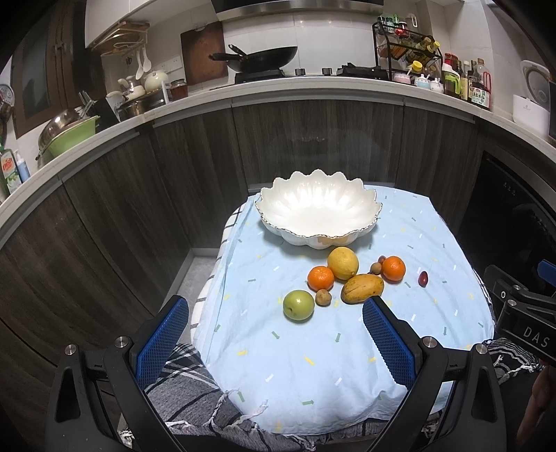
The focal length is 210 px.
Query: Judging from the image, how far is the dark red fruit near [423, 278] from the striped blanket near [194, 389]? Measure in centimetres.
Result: About 41 cm apart.
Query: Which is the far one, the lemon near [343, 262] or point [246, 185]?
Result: I think point [246, 185].
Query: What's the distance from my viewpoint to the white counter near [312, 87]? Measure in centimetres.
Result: 53 cm, roughly.
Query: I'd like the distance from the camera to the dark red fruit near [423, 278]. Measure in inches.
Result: 13 in.
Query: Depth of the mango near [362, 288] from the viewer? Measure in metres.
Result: Somewhere near 0.32 m.
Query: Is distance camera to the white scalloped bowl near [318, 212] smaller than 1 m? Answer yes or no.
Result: Yes
